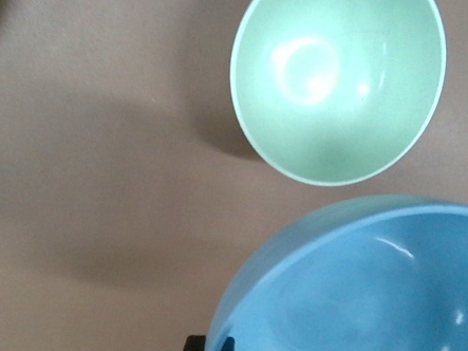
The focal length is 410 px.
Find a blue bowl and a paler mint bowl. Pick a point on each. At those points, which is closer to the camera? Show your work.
Blue bowl: at (401, 321), depth ≈ 18.4 cm
Paler mint bowl: at (337, 69), depth ≈ 28.9 cm
Depths: 18.4 < 28.9
Answer: blue bowl
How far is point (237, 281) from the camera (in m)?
0.138
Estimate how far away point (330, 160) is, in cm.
28.5
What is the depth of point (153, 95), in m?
0.282
